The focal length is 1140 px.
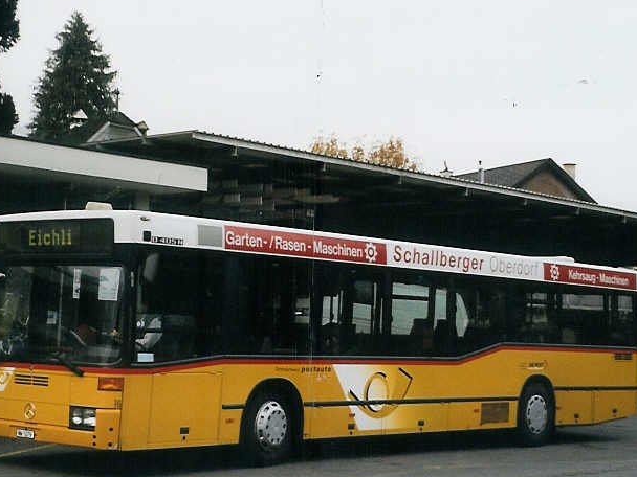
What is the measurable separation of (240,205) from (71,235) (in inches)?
524

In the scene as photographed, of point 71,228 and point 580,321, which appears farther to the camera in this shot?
point 580,321

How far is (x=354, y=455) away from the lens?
1483cm

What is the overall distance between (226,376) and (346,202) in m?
16.3

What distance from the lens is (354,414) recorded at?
549 inches

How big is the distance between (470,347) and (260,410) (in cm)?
405

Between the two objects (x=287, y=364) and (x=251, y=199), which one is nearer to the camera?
(x=287, y=364)

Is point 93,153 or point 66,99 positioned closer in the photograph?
point 93,153

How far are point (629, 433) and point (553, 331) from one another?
12.6 feet

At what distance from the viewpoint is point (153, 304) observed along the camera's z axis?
1159 centimetres

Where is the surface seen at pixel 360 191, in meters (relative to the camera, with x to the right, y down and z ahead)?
(0.97, -1.07, 26.09)

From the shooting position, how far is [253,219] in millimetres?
25942

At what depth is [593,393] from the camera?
58.6ft

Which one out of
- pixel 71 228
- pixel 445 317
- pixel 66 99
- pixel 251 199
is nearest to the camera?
pixel 71 228

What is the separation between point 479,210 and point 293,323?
17.7 m

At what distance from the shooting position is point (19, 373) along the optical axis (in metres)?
11.8

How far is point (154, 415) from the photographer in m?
11.5

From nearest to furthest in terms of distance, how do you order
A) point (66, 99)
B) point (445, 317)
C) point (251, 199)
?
point (445, 317) → point (251, 199) → point (66, 99)

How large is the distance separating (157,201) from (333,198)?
6018 mm

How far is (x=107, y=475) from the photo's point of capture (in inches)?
470

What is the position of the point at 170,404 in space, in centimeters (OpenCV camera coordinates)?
(-152, 171, 1165)

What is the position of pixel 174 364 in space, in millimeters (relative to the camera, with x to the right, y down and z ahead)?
(-1495, 1311, 11758)

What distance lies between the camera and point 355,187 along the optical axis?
84.0ft
